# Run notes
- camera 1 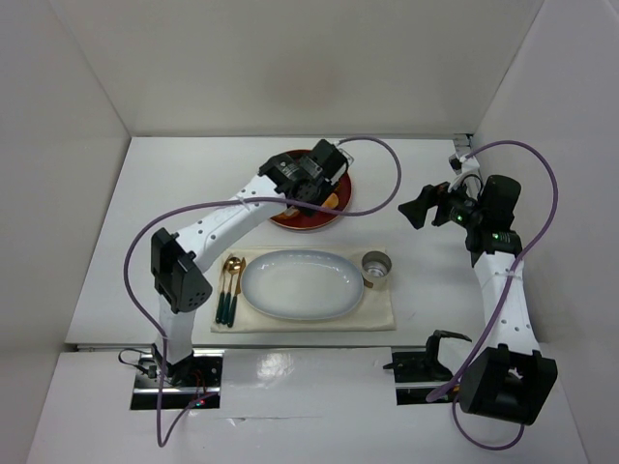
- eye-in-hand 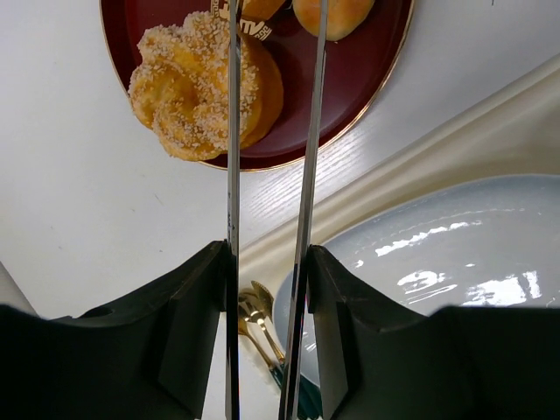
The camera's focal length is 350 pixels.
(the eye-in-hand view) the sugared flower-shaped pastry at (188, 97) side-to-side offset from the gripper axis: Left: 7.5 centimetres.
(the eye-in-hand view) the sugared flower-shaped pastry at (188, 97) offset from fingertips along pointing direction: 18.5 centimetres.
